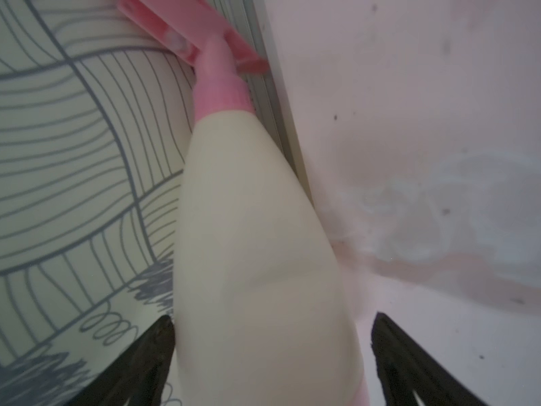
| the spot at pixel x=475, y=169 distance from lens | 7 centimeters. |
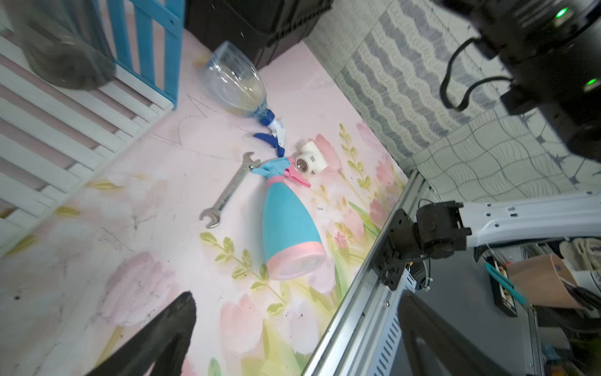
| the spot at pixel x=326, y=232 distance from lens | 41 centimeters. |
